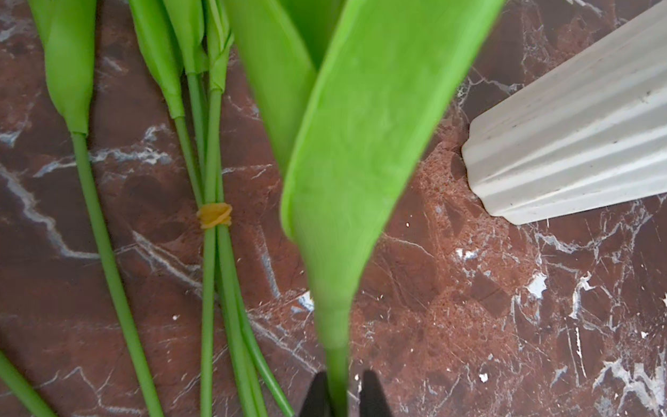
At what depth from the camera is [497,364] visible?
0.236m

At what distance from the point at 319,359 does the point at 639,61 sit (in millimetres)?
201

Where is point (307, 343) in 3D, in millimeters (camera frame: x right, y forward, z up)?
(-13, 195, -66)

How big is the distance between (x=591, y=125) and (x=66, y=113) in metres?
0.250

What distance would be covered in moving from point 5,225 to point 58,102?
55mm

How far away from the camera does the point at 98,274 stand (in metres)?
0.168

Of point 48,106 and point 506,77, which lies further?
point 506,77

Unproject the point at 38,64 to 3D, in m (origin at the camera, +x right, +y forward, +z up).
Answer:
(-0.142, 0.174, 0.065)

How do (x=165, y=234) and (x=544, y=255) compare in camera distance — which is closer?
(x=165, y=234)

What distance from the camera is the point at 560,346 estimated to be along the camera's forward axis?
0.845 feet

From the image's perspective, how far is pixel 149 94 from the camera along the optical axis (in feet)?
0.621

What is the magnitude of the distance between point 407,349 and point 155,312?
5.38 inches

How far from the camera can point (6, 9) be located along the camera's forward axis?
0.570 feet

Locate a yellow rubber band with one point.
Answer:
(214, 215)

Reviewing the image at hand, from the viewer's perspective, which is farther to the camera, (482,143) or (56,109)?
(482,143)

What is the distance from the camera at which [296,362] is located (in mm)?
191

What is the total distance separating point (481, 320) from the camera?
0.238 metres

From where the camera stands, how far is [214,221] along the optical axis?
17.0 cm
